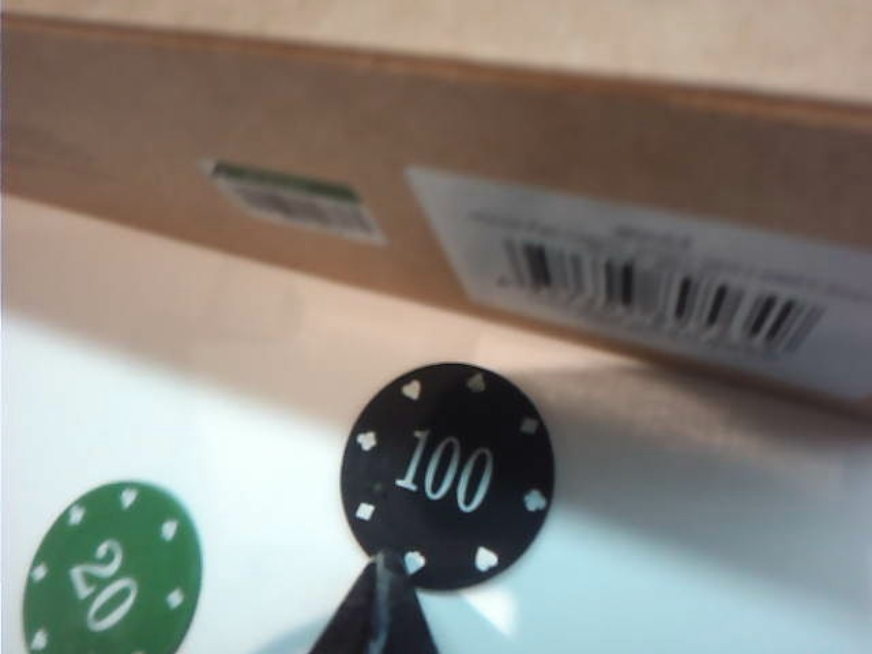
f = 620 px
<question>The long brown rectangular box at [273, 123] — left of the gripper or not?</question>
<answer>yes</answer>
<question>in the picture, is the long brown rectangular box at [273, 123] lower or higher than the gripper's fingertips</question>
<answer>In the picture, the long brown rectangular box at [273, 123] appears higher than the gripper's fingertips.</answer>
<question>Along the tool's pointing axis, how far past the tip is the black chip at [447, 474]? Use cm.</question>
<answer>Counting only the direction the gripper points, the black chip at [447, 474] is ahead of the jaw tips by 1.7 centimeters.</answer>
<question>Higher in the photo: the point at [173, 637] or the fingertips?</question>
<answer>The fingertips are higher in the photo.</answer>
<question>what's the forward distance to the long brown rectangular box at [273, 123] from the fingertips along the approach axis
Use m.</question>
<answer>Moving straight along its axis, the tool tip reaches the level of the long brown rectangular box at [273, 123] after 0.013 meters.</answer>
